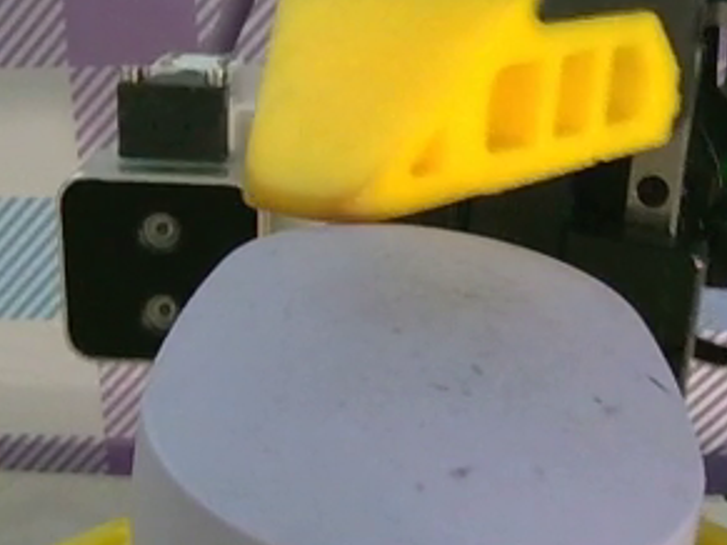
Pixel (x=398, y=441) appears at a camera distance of 6.6 centimetres.
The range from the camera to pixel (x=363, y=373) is 7.3 centimetres.
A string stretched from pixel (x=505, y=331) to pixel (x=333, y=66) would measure 4.2 centimetres.
